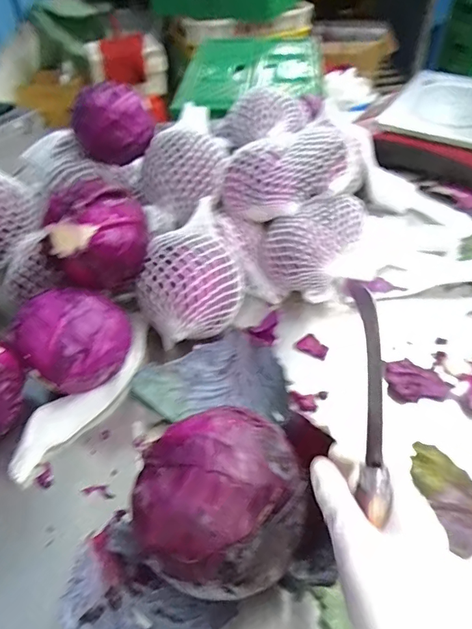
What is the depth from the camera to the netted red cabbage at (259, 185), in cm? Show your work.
Edges: (262, 138), (261, 223)
Actual span parallel to the image plane ≈ 12.0 cm
Span in the image = √((262 − 261)² + (223 − 138)²) = 85 px
Focal length ≈ 460 px
Depth = focal length × actual span / span in the image = 460 × 12.0 / 85 = 64.9 cm
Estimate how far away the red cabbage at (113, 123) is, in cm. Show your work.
Edges: (70, 123), (156, 123)
Actual span parallel to the image plane ≈ 12.4 cm
Span in the image = 156 − 70 = 86 px
Depth = focal length × actual span / span in the image = 460 × 12.4 / 86 = 66.3 cm
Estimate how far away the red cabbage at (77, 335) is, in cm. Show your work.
Edges: (7, 337), (131, 337)
Actual span parallel to the image plane ≈ 14.5 cm
Span in the image = 131 − 7 = 124 px
Depth = focal length × actual span / span in the image = 460 × 14.5 / 124 = 53.8 cm
